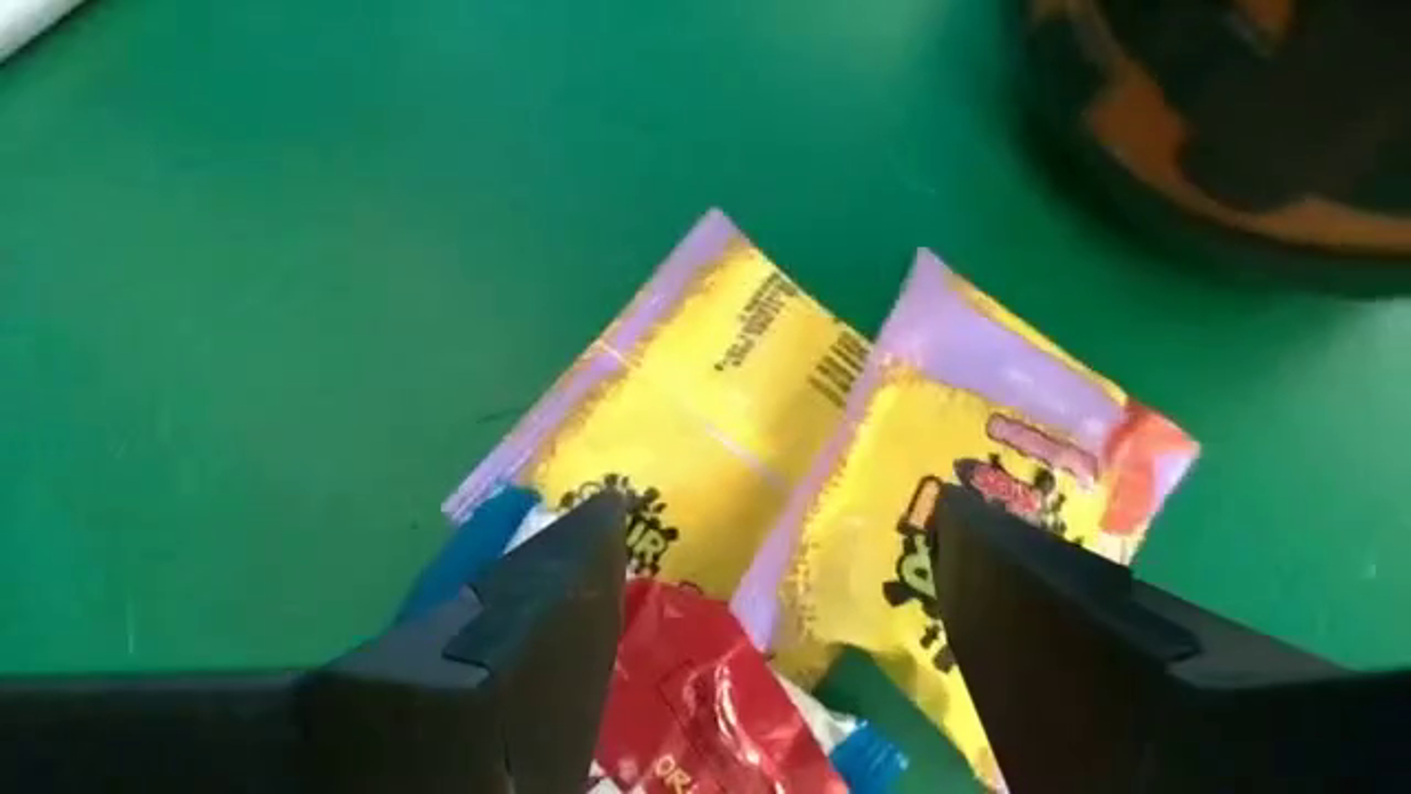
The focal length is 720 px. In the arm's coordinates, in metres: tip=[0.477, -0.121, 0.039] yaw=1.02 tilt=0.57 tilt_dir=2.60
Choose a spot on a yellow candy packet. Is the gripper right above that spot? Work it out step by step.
Yellow candy packet: pixel (688, 415)
Going straight down, the gripper lands at: (774, 527)
Error right in the picture ≈ -0.016 m
Error up in the picture ≈ 0.023 m
Picture right, in the arm's axes = (cos(yaw), sin(yaw)) = (cos(1.02), sin(1.02)) = (0.523, 0.852)
Picture up, in the arm's axes = (-sin(yaw), cos(yaw)) = (-0.852, 0.523)
Move = error right * picture right + error up * picture up = -0.016 * (0.523, 0.852) + 0.023 * (-0.852, 0.523) = (-0.028, -0.002) m
Goal = tip + move = (0.477, -0.121) + (-0.028, -0.002) = (0.449, -0.123) m
Distance to move = sqrt((-0.028)^2 + (-0.002)^2) = 0.028 m
Lined up (within 0.02 m)? 0.028 >= 0.02, so no
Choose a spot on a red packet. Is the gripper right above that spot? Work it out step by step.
Red packet: pixel (702, 735)
Going straight down, the gripper lands at: (774, 527)
Error right in the picture ≈ -0.014 m
Error up in the picture ≈ -0.035 m
Picture right, in the arm's axes = (cos(yaw), sin(yaw)) = (cos(1.02), sin(1.02)) = (0.523, 0.852)
Picture up, in the arm's axes = (-sin(yaw), cos(yaw)) = (-0.852, 0.523)
Move = error right * picture right + error up * picture up = -0.014 * (0.523, 0.852) + (-0.035) * (-0.852, 0.523) = (0.022, -0.030) m
Goal = tip + move = (0.477, -0.121) + (0.022, -0.030) = (0.499, -0.151) m
Distance to move = sqrt(0.022^2 + (-0.030)^2) = 0.037 m
Lined up (within 0.02 m)? 0.037 >= 0.02, so no
